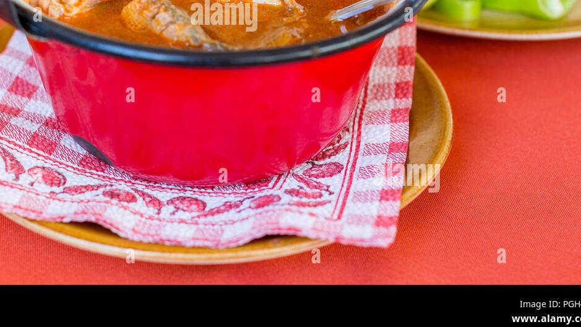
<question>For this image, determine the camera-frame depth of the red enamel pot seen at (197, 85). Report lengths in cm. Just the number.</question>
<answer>41.2</answer>
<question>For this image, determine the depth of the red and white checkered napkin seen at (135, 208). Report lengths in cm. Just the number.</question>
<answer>43.5</answer>
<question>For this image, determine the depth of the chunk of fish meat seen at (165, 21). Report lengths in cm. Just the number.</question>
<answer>45.0</answer>
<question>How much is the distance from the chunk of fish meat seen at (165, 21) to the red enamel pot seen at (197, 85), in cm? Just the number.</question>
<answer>4.8</answer>
